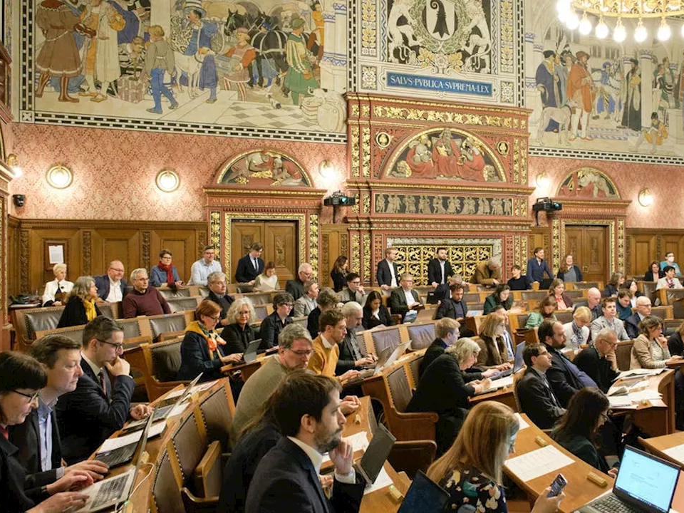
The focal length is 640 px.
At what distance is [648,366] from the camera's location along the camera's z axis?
691 cm

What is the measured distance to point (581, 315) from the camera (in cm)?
779

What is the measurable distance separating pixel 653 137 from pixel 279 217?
10.7 m

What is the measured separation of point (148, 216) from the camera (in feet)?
42.6

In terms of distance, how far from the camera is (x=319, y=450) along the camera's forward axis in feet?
7.95

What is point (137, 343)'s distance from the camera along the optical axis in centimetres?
699

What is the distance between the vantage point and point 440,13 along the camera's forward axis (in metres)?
15.0

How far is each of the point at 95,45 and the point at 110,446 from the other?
11.2m

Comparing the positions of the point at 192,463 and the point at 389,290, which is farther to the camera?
the point at 389,290

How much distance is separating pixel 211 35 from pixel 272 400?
12120mm

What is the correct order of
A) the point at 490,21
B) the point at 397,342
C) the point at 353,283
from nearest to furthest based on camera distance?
the point at 397,342
the point at 353,283
the point at 490,21

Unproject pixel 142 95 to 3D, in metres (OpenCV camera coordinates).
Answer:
(-3.97, -3.21, 13.00)

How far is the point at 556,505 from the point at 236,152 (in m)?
11.6

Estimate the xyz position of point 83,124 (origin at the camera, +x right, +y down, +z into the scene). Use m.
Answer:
(-4.98, -2.55, 12.63)

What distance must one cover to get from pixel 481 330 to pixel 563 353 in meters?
0.98

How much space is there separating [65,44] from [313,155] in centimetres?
521

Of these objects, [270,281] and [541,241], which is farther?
[541,241]

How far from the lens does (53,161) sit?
1241 centimetres

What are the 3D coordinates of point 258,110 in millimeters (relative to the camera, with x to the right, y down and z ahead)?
(-1768, -3096, 13671)

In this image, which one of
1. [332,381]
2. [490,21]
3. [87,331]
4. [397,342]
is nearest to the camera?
[332,381]

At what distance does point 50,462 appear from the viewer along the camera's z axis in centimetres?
329

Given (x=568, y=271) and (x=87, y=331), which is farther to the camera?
(x=568, y=271)

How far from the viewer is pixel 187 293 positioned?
10.6 metres
